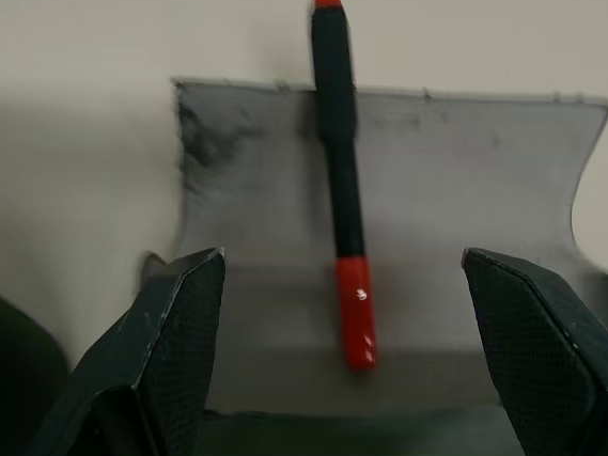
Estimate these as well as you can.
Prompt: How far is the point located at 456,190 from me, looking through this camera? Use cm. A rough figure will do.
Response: 17

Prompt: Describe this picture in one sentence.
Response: A thin dark stick with red ends lies over a grey surface with curved sides, between two black gripper fingers.

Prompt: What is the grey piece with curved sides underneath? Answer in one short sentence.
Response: It is underneath the thin dark and red stick.

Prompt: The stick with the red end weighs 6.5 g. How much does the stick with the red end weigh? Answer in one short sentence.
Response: It weighs 6.5 g.

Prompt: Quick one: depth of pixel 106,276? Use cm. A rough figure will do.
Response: 15

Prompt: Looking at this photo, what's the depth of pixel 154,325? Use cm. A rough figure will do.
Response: 6

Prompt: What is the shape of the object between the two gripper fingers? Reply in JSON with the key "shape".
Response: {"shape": "long and thin, like a rod"}

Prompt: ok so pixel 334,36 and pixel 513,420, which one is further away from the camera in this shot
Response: pixel 334,36

